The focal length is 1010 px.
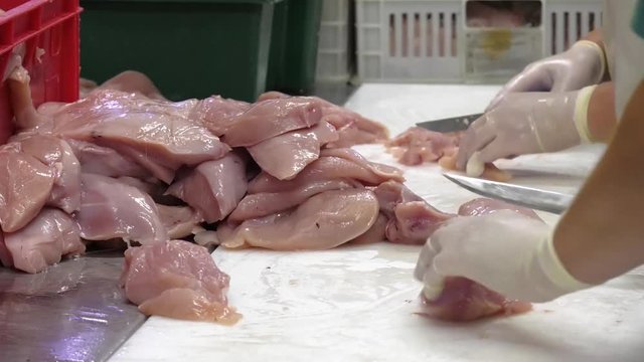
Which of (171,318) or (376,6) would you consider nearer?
(171,318)

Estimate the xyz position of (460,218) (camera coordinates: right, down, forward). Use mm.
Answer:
(161, 44, 1170)

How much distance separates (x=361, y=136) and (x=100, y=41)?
0.59 meters

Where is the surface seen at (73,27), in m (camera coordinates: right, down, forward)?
(-0.42, -0.26, 1.70)

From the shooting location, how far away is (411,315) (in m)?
1.19

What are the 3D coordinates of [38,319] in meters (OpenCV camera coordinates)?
(-0.33, 0.16, 1.17)

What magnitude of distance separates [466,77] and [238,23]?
920 mm

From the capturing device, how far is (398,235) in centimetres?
146

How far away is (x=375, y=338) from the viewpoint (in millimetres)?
1124

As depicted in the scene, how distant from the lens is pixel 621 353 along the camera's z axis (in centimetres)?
107

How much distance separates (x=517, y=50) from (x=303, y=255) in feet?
4.76

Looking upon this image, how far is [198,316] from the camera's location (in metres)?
1.17

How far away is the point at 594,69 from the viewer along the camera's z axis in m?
1.98

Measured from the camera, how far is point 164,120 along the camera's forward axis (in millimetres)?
1517

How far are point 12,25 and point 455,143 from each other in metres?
0.92

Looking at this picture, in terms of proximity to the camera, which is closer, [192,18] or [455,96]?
[192,18]

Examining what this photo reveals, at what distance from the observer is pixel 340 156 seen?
1.51 m

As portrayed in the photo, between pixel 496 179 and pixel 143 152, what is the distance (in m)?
0.67

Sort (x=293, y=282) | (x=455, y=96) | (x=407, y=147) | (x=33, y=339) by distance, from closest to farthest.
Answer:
(x=33, y=339), (x=293, y=282), (x=407, y=147), (x=455, y=96)

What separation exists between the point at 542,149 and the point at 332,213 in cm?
53

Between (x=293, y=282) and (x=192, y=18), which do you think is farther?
(x=192, y=18)

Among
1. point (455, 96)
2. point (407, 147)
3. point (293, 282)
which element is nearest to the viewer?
point (293, 282)

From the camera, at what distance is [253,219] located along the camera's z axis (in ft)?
4.85
